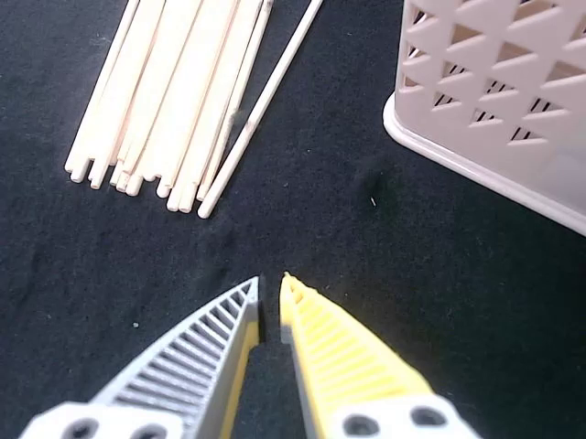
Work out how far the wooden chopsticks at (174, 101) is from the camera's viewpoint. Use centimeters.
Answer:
Depth: 21.6cm.
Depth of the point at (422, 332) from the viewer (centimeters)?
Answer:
I'd estimate 15.8cm.
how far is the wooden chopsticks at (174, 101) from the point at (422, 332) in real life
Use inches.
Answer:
Straight line: 6.3in.
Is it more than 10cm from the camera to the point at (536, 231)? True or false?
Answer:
true
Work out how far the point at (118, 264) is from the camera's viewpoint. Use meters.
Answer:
It's roughly 0.187m from the lens.
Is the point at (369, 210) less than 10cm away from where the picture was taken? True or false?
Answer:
false
